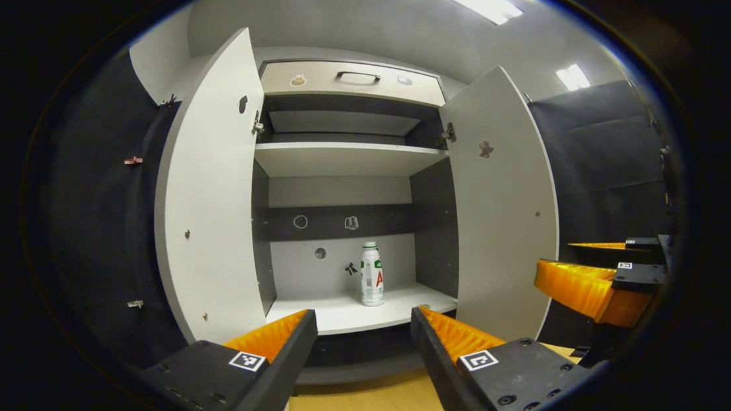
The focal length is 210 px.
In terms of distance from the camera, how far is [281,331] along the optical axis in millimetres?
107

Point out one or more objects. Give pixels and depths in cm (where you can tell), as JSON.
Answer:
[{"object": "bench", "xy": [364, 410]}, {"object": "cabinet", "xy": [345, 160], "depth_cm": 55.4}]

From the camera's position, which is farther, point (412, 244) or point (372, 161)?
point (412, 244)

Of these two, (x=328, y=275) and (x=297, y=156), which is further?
(x=328, y=275)

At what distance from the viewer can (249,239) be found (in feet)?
1.181

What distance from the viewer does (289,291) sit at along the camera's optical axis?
0.619m

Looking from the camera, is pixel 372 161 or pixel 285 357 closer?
pixel 285 357

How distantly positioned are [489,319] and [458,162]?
441mm

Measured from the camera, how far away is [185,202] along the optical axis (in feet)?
0.509

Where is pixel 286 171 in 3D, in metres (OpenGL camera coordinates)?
(-0.241, 0.120, -0.606)

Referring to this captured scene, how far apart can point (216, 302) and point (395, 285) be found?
2.037 ft

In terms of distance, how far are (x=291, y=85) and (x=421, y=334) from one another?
23.42 inches

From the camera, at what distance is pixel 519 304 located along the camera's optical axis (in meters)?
0.285

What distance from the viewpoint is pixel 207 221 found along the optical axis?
0.204 metres

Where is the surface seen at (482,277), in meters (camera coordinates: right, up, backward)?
(0.266, -0.183, -0.398)

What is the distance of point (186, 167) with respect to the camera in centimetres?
15.4

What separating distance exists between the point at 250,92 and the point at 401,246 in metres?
0.690

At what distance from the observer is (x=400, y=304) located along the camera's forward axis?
53.0 cm
